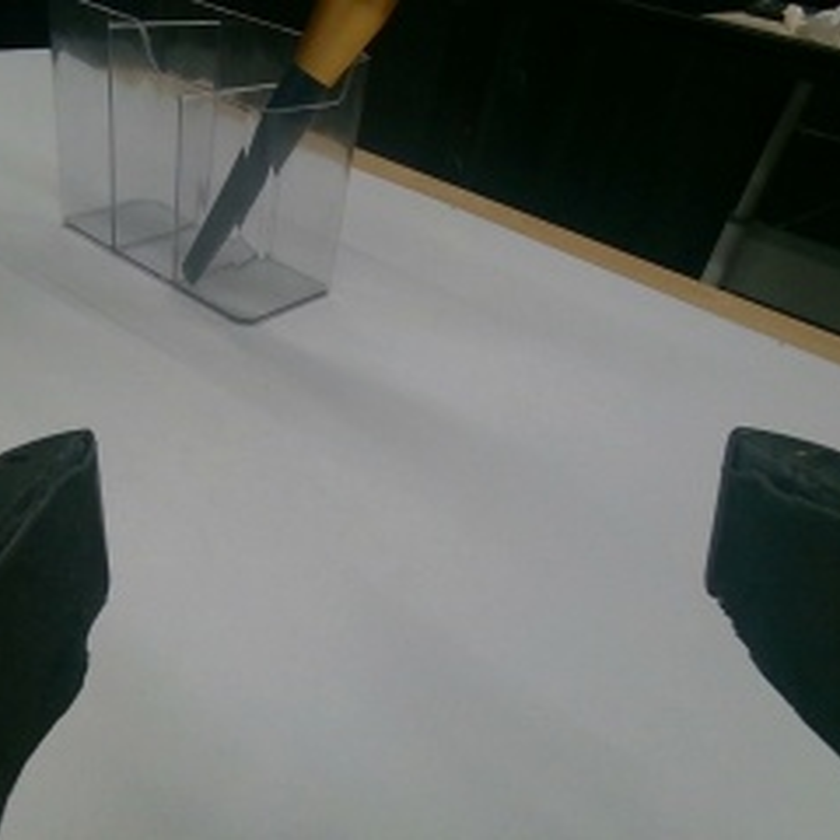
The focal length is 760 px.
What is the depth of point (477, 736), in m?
0.176
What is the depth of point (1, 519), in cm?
7.5
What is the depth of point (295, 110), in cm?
27.7
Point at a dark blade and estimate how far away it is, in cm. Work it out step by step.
Location: (295, 96)
Endpoints: (198, 277), (307, 78)
Span in the image = sqrt((307 - 198)^2 + (277 - 78)^2) = 227 px
Real span ≈ 8.8 cm
Depth = focal length * real span / span in the image = 760 * 8.8 / 227 = 29.5 cm
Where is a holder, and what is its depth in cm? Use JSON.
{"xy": [176, 50], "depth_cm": 30.9}
